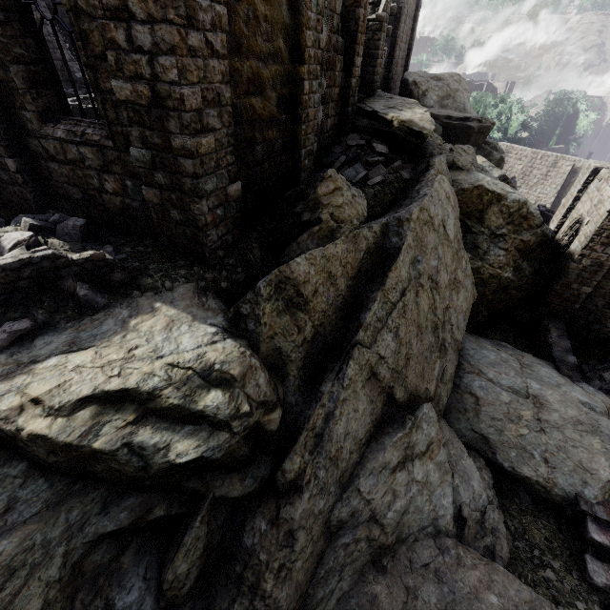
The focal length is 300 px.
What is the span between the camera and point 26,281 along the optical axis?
4863 mm

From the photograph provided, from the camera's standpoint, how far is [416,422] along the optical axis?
7.67m

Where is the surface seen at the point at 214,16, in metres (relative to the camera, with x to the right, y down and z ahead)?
(-1.38, -4.42, 4.68)

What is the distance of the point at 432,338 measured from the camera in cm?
959

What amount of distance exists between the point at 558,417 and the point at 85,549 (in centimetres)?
1267

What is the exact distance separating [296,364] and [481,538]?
674 cm

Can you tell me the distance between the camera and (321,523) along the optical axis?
18.2 feet

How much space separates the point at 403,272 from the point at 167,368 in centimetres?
640

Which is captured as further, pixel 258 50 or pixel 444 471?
pixel 444 471

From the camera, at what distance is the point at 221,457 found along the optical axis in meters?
4.43

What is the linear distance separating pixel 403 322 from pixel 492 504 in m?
5.75

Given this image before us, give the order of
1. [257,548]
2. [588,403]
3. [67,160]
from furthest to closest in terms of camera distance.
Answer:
[588,403] > [67,160] > [257,548]

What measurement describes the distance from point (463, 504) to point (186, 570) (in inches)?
276

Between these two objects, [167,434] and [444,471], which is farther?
[444,471]

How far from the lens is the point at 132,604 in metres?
4.06

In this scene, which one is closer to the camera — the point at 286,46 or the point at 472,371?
the point at 286,46

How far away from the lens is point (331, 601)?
559 centimetres

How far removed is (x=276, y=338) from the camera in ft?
19.1

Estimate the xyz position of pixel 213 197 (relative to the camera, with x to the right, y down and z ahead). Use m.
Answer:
(-1.75, -2.06, 5.85)

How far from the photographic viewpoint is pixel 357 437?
21.2 ft

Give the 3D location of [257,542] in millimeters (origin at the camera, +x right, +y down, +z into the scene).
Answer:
(-737, 3716, 4766)

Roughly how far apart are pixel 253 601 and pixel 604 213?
17.4 metres

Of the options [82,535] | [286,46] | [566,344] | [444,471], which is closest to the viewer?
[82,535]
